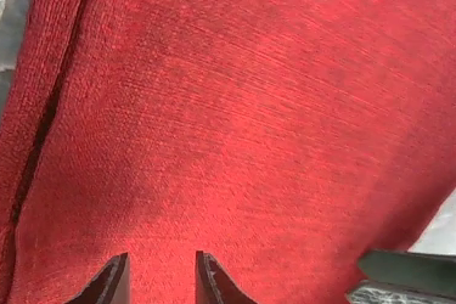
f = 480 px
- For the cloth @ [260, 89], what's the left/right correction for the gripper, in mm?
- right by 34 millimeters
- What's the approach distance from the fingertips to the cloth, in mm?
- 53 millimeters
